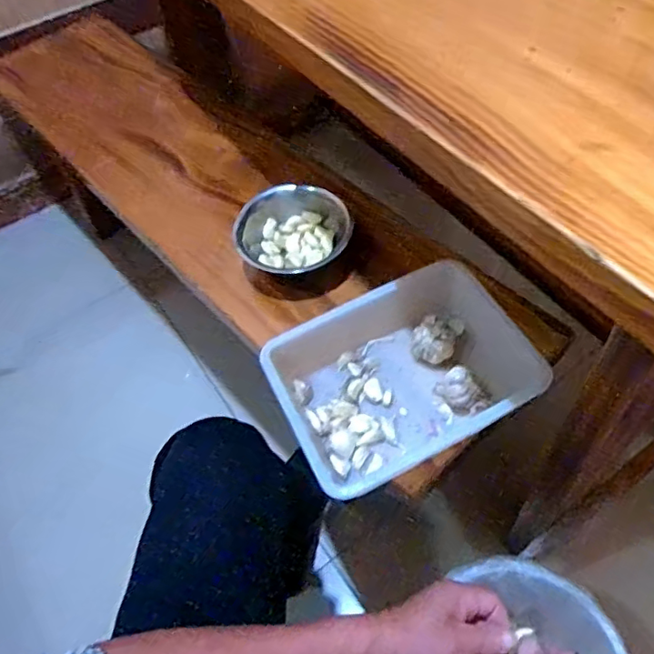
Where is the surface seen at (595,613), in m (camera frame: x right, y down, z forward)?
(0.308, 0.328, 0.651)

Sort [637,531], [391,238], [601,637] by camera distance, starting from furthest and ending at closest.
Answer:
[637,531] → [391,238] → [601,637]

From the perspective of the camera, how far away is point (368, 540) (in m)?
0.997

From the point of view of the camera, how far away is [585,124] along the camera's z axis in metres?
0.424

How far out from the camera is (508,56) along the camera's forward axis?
49.3 centimetres

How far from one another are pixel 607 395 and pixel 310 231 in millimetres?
479

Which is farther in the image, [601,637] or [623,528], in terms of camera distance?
[623,528]

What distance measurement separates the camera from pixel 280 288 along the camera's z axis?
802 millimetres

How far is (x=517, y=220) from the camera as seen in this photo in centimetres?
38.6

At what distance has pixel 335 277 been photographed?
79.4cm

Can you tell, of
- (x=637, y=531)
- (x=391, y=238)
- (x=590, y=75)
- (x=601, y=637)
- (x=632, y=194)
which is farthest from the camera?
(x=637, y=531)

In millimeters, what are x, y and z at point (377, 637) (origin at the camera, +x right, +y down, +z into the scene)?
(41, 248, 466)

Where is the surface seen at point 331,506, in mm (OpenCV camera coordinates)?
(9, 308, 999)

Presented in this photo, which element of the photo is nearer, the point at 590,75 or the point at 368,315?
the point at 590,75

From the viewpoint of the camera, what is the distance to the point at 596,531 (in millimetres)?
940

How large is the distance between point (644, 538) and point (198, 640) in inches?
30.88

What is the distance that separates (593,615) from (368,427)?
1.098ft

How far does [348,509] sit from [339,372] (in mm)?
401

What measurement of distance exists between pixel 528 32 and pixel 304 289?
1.393 feet

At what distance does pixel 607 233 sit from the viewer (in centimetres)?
35.4

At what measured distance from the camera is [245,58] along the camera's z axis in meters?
0.905

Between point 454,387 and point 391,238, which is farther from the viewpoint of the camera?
point 391,238

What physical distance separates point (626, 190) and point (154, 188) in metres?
0.751
